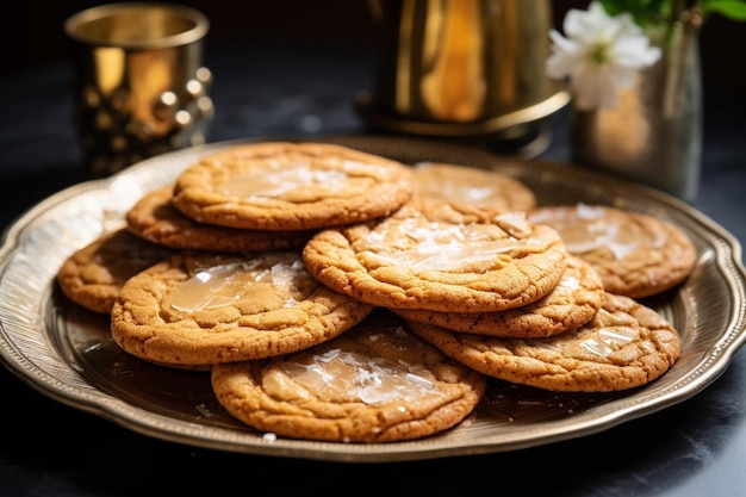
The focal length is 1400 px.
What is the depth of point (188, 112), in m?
0.68
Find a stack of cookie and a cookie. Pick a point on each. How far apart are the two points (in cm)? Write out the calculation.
Stack of cookie: at (377, 290), depth ≈ 48.3 cm
Cookie: at (353, 389), depth ≈ 46.4 cm
Offset in the image plane ≈ 3.3 cm
Depth offset = 48.3 - 46.4 = 1.9 cm
Total distance = √(offset in the image plane² + depth offset²) = √(3.3² + 1.9²) = 3.8 cm
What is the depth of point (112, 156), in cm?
67.6
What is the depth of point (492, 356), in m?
0.48
